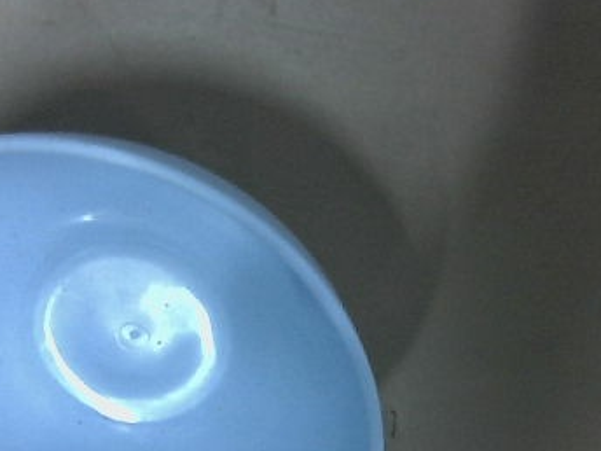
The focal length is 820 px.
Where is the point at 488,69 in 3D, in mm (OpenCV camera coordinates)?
(47, -39, 207)

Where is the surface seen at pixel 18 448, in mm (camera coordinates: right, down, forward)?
(-78, 62, 228)

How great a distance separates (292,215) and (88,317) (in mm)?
64

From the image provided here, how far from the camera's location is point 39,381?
232 mm

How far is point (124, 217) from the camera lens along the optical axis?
0.702ft

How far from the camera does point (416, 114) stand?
212mm

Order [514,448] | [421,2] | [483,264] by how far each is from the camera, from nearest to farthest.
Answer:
[421,2], [483,264], [514,448]

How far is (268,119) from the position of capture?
0.709 ft

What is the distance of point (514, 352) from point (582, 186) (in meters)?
0.052

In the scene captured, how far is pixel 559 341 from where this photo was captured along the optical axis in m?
0.229

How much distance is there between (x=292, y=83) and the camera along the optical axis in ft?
0.698

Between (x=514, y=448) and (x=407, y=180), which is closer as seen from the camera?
(x=407, y=180)

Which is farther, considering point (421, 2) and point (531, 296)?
point (531, 296)

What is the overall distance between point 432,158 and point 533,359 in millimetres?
67

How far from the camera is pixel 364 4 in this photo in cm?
20.5

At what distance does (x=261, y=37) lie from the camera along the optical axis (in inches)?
8.24

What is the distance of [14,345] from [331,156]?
10.1 centimetres

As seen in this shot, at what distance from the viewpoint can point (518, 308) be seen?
0.226 m

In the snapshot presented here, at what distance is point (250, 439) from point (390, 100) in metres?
0.099

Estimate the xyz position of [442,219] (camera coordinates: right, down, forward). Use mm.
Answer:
(39, -2, 220)

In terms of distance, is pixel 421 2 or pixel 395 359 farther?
pixel 395 359

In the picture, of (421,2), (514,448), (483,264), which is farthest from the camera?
(514,448)

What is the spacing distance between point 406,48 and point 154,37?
0.063 meters
